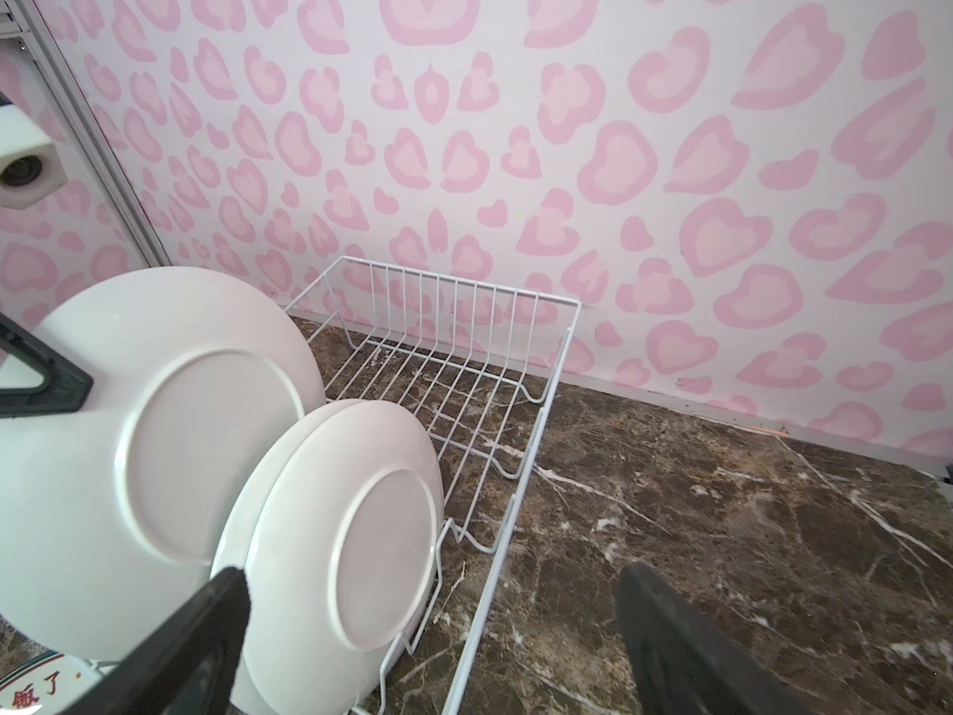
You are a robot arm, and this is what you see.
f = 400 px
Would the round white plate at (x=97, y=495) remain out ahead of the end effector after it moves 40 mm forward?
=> Yes.
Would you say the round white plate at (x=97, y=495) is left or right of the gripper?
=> left
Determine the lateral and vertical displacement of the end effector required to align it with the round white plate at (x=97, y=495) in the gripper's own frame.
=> 149 mm to the left, 42 mm down.
